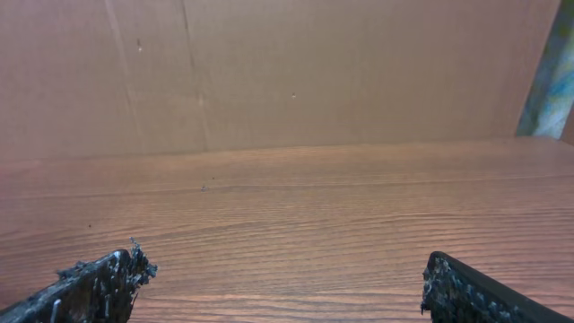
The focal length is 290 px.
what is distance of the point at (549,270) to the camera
Around 30.6 centimetres.
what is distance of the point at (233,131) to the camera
Around 62.7 centimetres.
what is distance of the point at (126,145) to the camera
Around 64.6 centimetres.
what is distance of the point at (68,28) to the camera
Around 54.5 centimetres.
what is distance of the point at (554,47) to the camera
Around 54.4 centimetres.
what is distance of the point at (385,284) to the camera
Around 30.2 centimetres.
